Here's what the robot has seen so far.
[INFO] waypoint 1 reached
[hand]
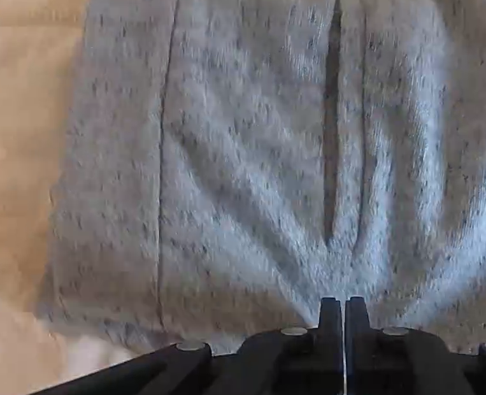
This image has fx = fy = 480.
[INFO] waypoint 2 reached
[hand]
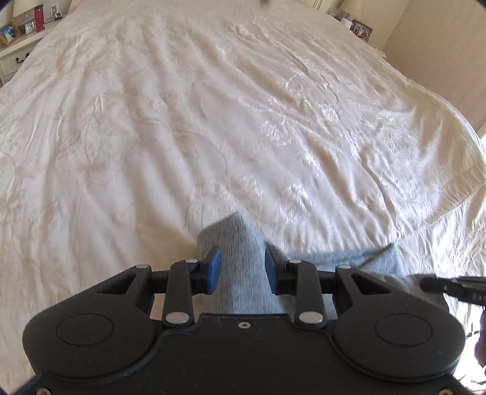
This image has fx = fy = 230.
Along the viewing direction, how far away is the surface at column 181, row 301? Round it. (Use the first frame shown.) 6 inches
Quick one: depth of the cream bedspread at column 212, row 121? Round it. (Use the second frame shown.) 12 inches
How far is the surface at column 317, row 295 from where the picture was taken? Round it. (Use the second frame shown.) 3 inches
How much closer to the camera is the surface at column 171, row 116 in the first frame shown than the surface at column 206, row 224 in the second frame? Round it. 3 inches
